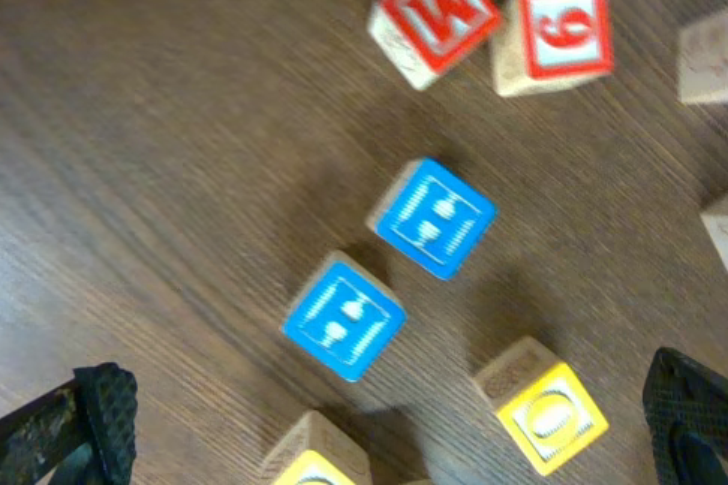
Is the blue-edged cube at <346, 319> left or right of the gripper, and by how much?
0.9 cm left.
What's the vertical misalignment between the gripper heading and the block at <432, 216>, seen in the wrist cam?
Moving 0.2 cm up aligns it.
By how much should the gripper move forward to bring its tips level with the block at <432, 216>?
About 7.2 cm.
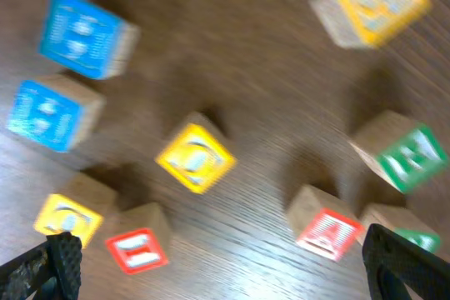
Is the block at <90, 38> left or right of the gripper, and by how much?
5.7 cm left.
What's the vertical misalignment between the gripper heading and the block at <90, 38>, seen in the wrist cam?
Moving 6.4 cm up aligns it.
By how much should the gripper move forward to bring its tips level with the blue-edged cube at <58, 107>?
About 6.1 cm.
